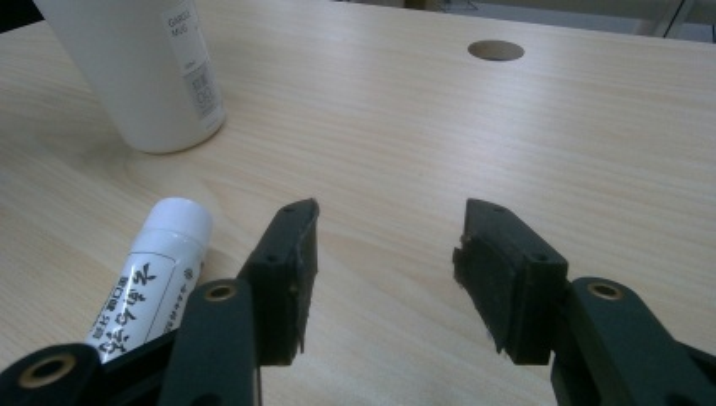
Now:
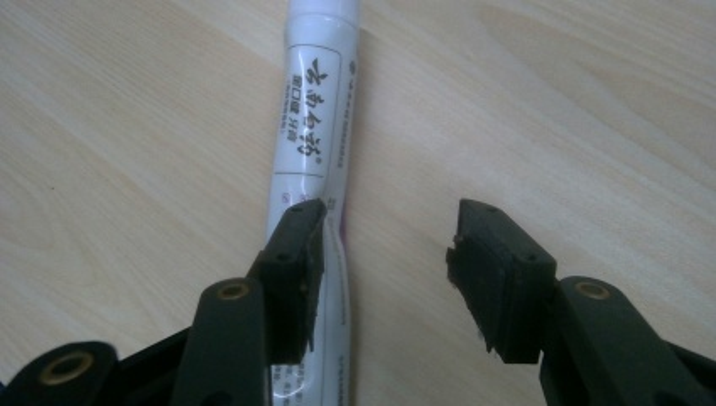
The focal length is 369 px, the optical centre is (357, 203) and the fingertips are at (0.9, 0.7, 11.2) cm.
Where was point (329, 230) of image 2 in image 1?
out of view
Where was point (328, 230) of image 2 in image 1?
out of view
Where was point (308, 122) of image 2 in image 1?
[121, 319]
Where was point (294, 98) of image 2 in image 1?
[114, 297]
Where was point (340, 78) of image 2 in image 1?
[170, 281]
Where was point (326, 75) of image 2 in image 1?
[155, 276]
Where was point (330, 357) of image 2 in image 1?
out of view
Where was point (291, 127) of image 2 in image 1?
[100, 325]
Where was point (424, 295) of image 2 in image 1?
out of view
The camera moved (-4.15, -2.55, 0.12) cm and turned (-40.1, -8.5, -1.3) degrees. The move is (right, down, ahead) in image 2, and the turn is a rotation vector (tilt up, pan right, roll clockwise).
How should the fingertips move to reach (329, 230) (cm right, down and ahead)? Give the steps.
Same point in image 1: out of view, so can't triangulate
Depth by eye ~ 12.4 cm
Right of the camera = (x - centre x) * depth / focal length = (329 - 357) * 12.4 / 369 = -0.9 cm
Down from the camera = (y - centre y) * depth / focal length = (230 - 203) * 12.4 / 369 = 0.9 cm
Offset = (right, down, depth) - fingertips = (-0.9, 0.9, 12.4) - (0.9, 0.7, 11.2) = (-1.8, 0.2, 1.2) cm
Between the fingers? maybe
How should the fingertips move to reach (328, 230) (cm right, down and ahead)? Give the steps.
Same point in image 1: out of view, so can't triangulate
Depth by eye ~ 12.3 cm
Right of the camera = (x - centre x) * depth / focal length = (328 - 357) * 12.3 / 369 = -1.0 cm
Down from the camera = (y - centre y) * depth / focal length = (230 - 203) * 12.3 / 369 = 0.9 cm
Offset = (right, down, depth) - fingertips = (-1.0, 0.9, 12.3) - (0.9, 0.7, 11.2) = (-1.9, 0.2, 1.1) cm
Between the fingers? maybe
